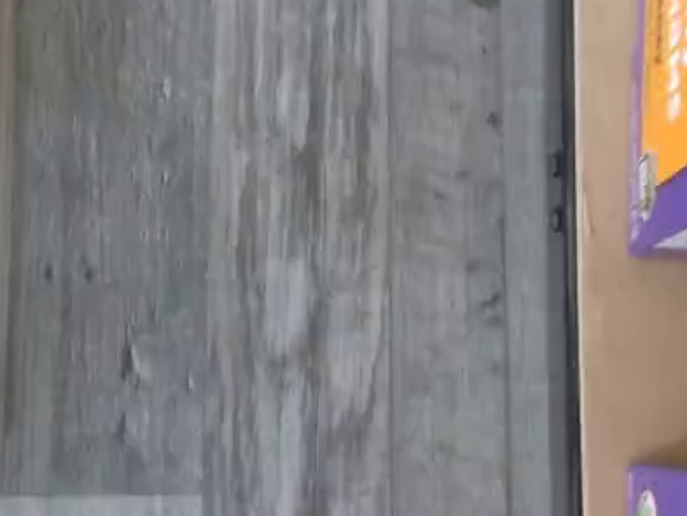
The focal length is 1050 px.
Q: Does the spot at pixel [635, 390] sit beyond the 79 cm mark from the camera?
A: No
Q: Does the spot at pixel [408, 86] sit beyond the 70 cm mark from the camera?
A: No
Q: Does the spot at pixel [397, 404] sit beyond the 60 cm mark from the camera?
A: No
